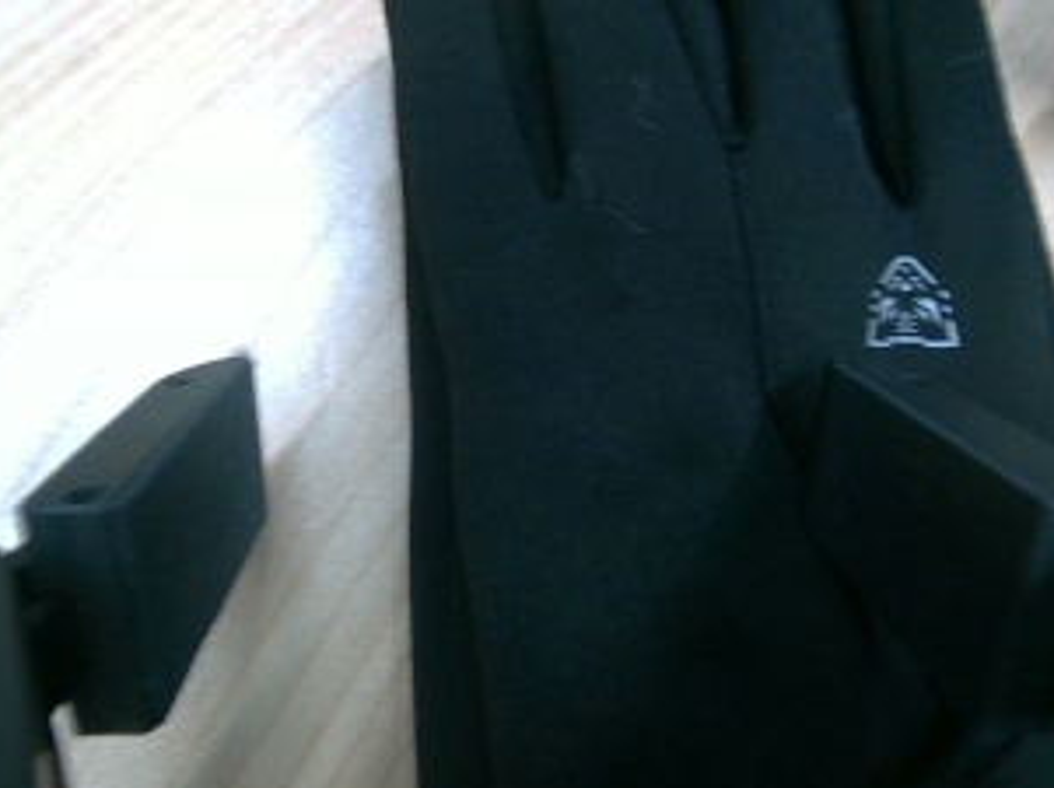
Please work out how wide the small white logo is. Use cm. Answer in a sentence. Measured across, the small white logo comes to 1 cm.
I want to know how far the small white logo is from the camera. Use cm. Answer in a sentence. The camera is separated from the small white logo by 10 cm.
what is distance of the glove to the camera
Use cm. Answer in a sentence. The photo places the glove at a depth of 11 cm.
